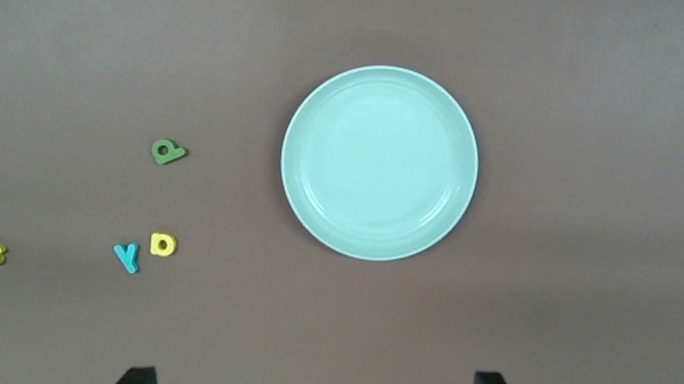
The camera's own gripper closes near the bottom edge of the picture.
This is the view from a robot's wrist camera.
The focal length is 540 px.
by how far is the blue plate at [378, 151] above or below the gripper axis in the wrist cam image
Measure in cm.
5.1 cm up
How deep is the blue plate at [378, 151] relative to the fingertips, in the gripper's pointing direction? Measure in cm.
approximately 40.1 cm
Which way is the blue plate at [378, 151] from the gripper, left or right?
right
